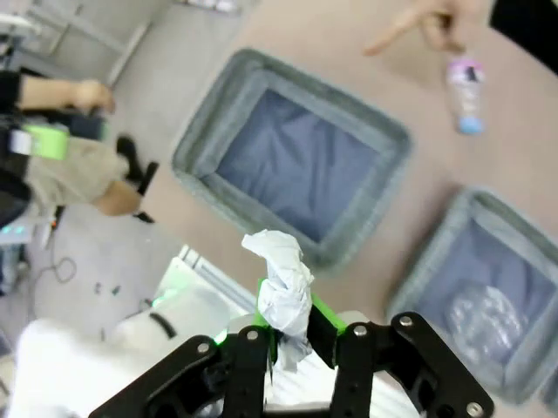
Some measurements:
> distance camera the paper wad located at column 280, row 262
Measure in feet.
0.4 ft.
> distance camera the spot at pixel column 467, row 171
Measure in feet.
1.3 ft.
> distance camera the spot at pixel column 143, row 301
Measure in feet.
5.4 ft.
> distance camera the spot at pixel column 232, row 78
Measure in feet.
1.5 ft.
